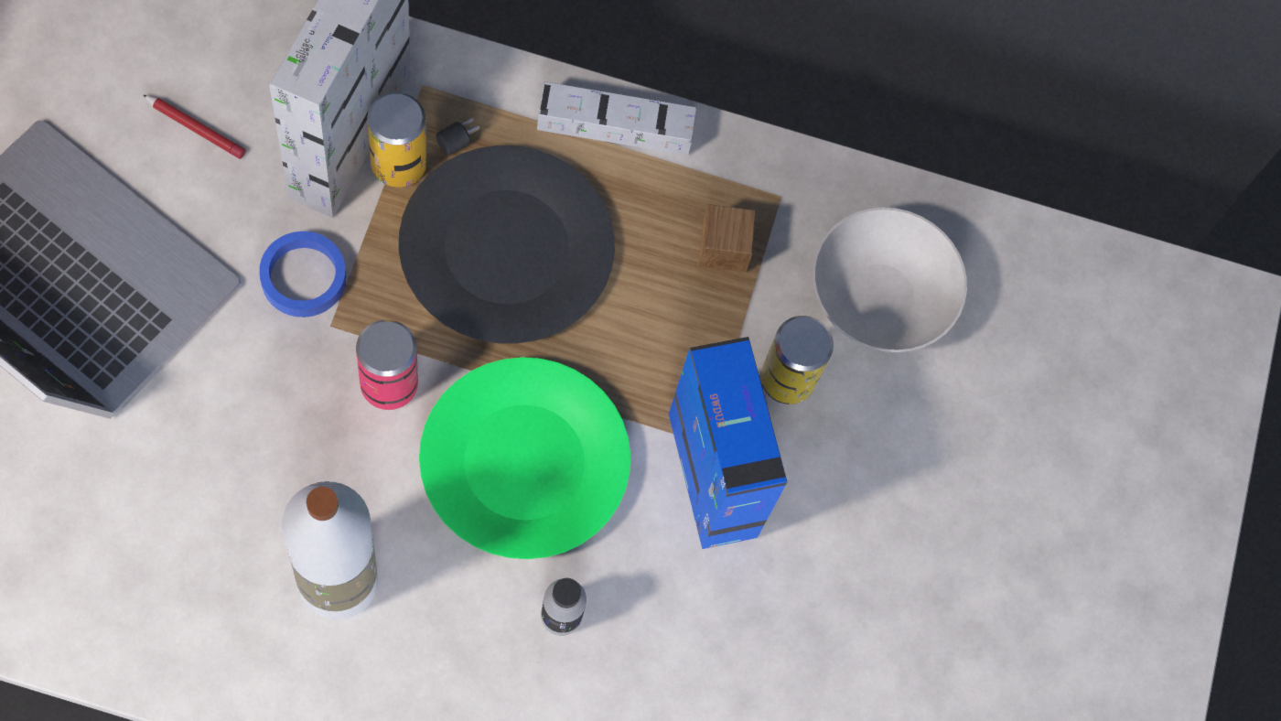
> How far off is the plate seen at [524, 457] from the box seen at [336, 93]?
46 cm
> please estimate depth for the plate seen at [524, 457]
233 cm
> Please report the distance between the lens and the surface at [1093, 474].
239 cm
> What's the range from the camera to the can seen at [387, 364]?
223 cm
